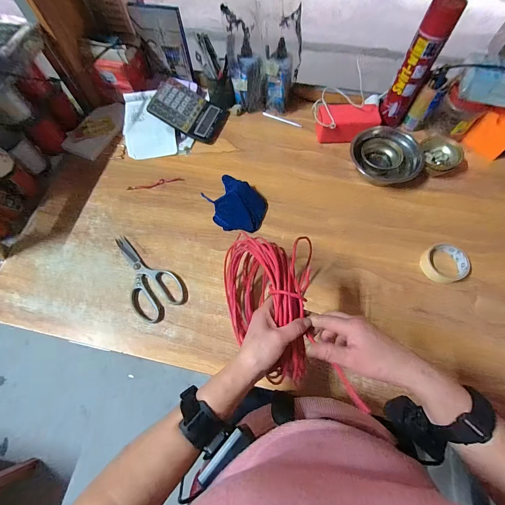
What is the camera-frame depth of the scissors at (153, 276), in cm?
60.3
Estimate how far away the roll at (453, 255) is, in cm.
58.3
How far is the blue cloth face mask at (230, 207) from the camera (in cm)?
65.5
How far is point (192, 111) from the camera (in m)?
0.746
